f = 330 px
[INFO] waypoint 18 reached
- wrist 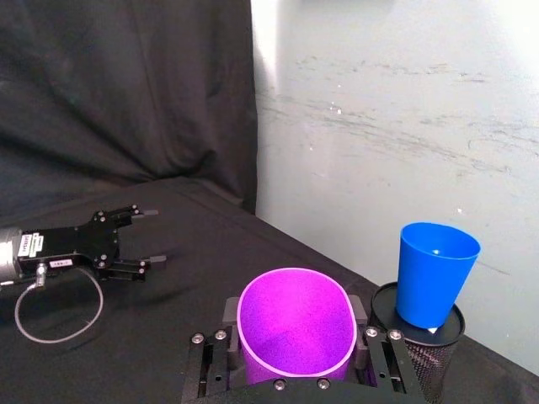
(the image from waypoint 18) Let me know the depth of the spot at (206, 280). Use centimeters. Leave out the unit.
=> 50.5
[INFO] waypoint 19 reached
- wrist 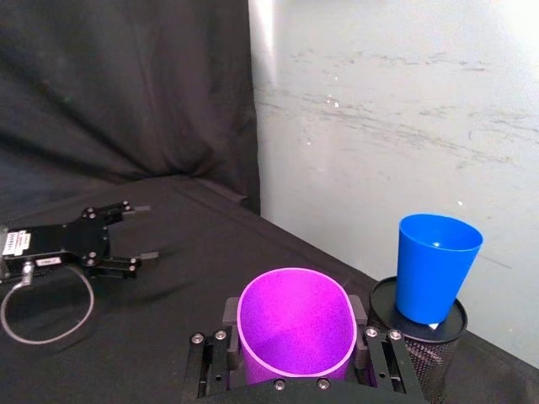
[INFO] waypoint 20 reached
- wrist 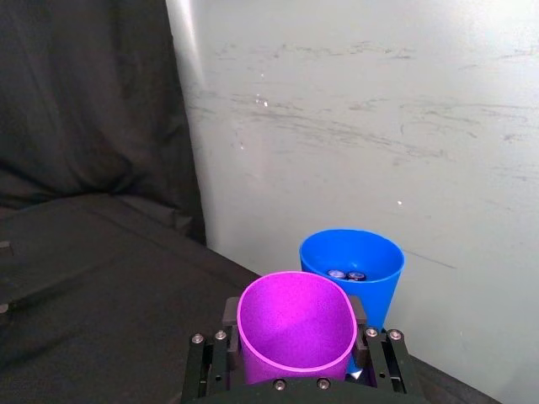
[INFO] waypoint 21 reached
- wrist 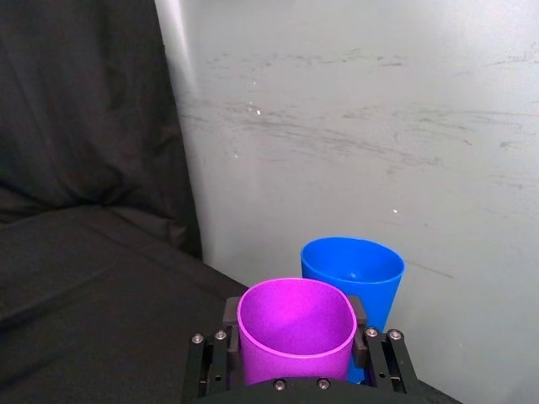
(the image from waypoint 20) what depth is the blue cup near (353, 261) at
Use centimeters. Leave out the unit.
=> 24.1
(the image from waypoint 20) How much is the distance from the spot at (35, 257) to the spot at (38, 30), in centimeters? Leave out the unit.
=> 39.8
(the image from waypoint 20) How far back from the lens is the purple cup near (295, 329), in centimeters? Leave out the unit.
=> 17.0
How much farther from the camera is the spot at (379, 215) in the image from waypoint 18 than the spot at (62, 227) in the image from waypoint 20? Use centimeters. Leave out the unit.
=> 17.9
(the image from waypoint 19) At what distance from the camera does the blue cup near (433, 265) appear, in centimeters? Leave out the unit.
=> 25.4
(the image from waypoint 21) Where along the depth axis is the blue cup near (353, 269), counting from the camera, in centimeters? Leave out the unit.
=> 22.9
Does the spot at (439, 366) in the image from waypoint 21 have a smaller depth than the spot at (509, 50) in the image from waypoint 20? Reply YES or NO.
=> NO
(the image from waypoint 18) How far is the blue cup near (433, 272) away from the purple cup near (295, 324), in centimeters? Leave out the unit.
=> 15.4
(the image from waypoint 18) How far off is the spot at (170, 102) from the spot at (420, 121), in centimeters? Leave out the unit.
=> 54.1
